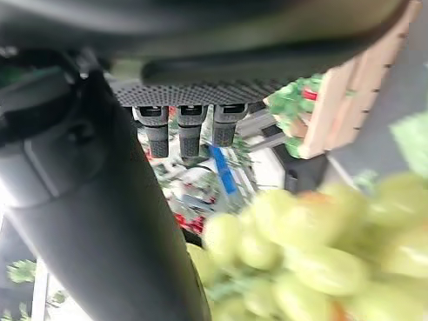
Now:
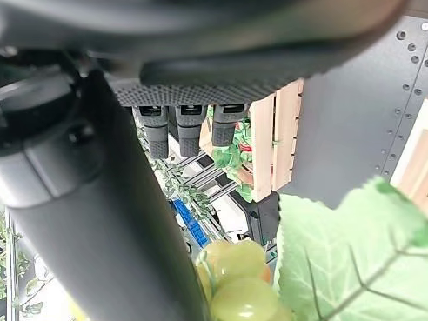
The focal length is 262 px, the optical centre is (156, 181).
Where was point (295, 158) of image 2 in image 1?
[367, 116]
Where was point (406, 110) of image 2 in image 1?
out of view
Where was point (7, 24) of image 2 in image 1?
on the gripper
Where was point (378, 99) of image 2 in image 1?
out of view
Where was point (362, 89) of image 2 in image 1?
out of view
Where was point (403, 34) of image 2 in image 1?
out of view
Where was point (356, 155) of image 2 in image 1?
out of view
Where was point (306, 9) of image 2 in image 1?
on the gripper
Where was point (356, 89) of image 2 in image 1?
out of view
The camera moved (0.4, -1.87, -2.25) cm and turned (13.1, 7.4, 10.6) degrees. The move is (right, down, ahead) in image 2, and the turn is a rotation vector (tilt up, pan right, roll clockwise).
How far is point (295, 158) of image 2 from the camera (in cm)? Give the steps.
Same point in image 1: (367, 116)
Lens distortion: small
Without the rotation = (367, 116) rotated by (-13.1, -7.4, -10.6) degrees = (301, 150)
Shift in y = 150 - 158 = -8 px, too small to triangulate
Estimated depth ≈ 72.2 cm
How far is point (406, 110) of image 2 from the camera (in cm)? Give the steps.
Same point in image 1: out of view, so can't triangulate
Estimated depth ≈ 39.8 cm
